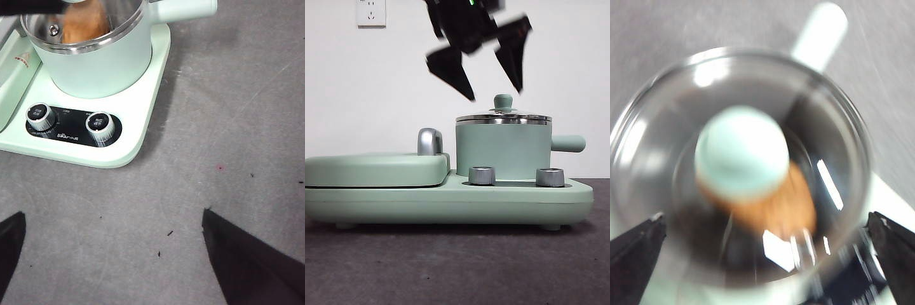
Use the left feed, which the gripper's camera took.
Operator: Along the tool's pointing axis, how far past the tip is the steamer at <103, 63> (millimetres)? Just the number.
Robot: 249
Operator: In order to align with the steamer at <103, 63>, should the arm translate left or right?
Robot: left
